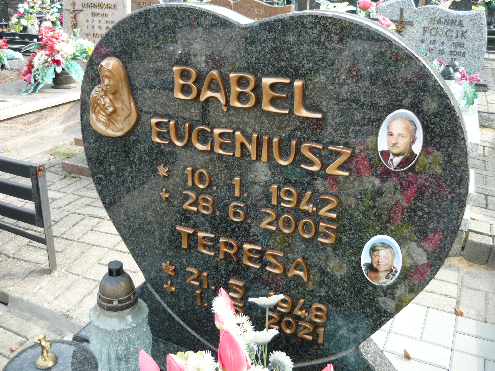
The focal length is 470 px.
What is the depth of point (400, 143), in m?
0.793
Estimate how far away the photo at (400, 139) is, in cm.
79.8
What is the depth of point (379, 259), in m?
0.886
